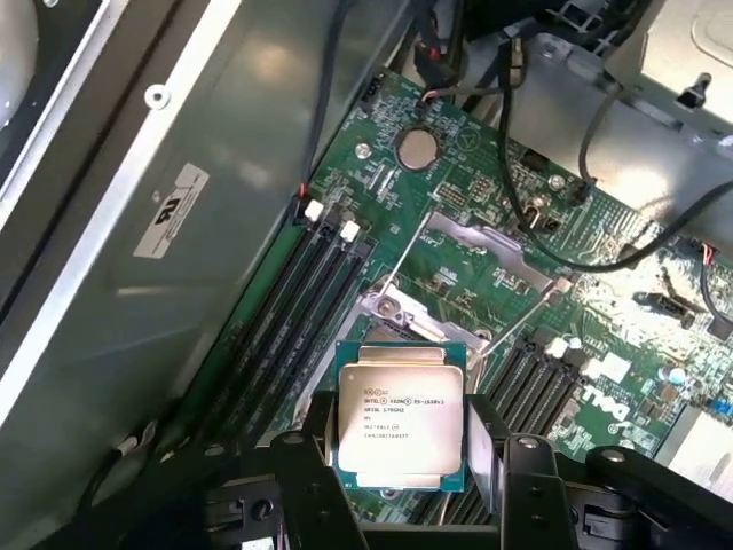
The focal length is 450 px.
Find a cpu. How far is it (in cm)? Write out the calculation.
Pixel: (400, 418)
Edges: (396, 343), (396, 489)
Apparent size = 489 − 343 = 146 px
Actual size ≈ 4.6 cm
Distance from the camera = focal length × actual size / apparent size = 450 × 4.6 / 146 = 14.2 cm
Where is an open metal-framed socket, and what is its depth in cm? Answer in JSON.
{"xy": [426, 325], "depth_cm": 22.5}
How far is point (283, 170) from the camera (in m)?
0.198
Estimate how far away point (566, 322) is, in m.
0.232
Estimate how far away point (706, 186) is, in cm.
24.2
